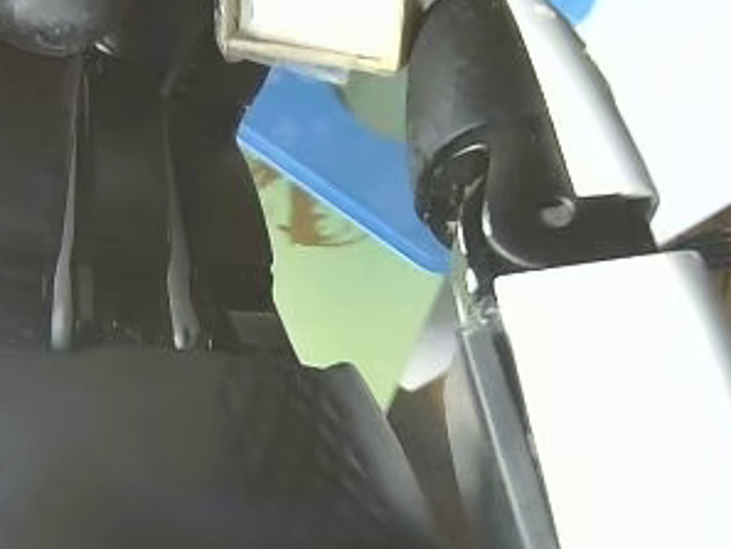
what is distance of the point at 338,176 to the camera
(Unit: cm)
approximately 34.3 cm
Tell which is farther away: the point at 399,267 or the point at 636,35.
the point at 636,35
please estimate depth for the point at 318,200
(Unit: cm)
approximately 33.5 cm
Any idea how far the point at 318,200 is from the point at 636,35, in cm?
approximately 19.0 cm
